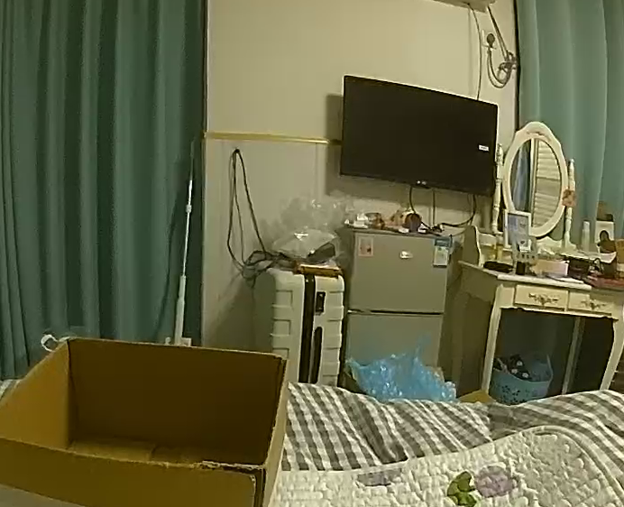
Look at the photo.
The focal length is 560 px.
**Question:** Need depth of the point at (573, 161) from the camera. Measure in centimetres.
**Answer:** 238.4 centimetres.

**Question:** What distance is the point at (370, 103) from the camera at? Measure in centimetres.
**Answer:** Looks like 220.4 centimetres.

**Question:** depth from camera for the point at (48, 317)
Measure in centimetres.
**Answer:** 212.9 centimetres.

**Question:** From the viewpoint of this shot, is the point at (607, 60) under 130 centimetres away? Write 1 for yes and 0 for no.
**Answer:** 0

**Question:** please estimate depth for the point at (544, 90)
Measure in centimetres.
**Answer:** Looks like 236.0 centimetres.

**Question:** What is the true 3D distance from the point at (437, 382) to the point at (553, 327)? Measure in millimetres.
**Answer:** They're about 1034 millimetres apart.

